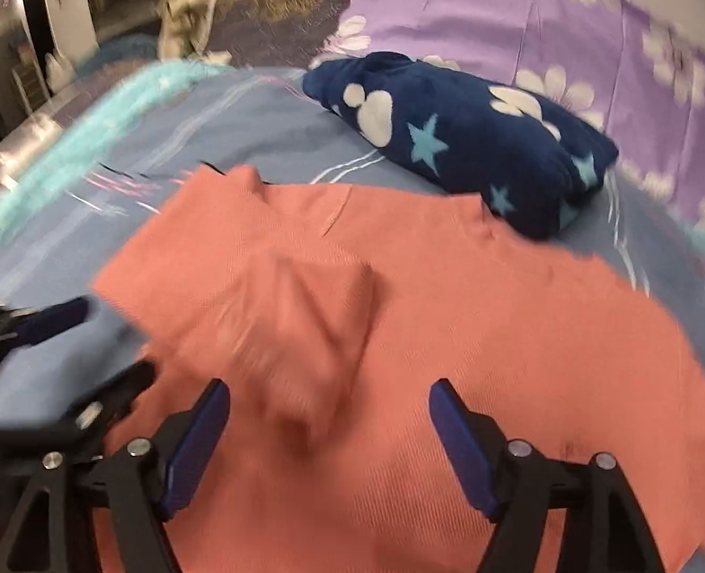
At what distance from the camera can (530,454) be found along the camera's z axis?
0.068 metres

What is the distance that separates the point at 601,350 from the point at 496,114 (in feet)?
0.691

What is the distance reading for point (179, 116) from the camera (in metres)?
0.424

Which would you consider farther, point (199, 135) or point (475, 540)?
point (199, 135)

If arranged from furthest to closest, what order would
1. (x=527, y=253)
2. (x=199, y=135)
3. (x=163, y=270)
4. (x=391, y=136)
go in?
(x=199, y=135) > (x=391, y=136) > (x=527, y=253) > (x=163, y=270)

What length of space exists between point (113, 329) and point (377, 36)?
861mm

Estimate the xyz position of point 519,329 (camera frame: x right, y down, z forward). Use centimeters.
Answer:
(10.1, 2.5, 17.7)

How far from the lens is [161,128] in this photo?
410 millimetres

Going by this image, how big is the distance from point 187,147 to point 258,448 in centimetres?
42.5

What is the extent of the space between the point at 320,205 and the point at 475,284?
12.7 cm

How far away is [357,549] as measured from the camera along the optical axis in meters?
0.106

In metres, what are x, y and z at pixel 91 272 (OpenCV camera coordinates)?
(-0.216, -0.013, 0.207)

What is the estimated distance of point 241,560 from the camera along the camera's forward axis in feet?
0.323

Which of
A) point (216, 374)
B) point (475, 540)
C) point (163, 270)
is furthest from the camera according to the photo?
point (163, 270)

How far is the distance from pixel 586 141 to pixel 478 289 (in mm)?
240

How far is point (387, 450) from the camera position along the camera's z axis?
0.450 ft

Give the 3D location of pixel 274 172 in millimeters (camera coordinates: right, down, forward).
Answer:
(-72, -109, 290)

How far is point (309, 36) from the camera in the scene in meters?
0.709

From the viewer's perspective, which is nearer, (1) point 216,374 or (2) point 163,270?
(1) point 216,374

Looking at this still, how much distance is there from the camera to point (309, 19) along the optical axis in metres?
0.697

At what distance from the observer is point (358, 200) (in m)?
0.249

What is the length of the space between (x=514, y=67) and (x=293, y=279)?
0.766 m

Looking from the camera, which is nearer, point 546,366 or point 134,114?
point 546,366
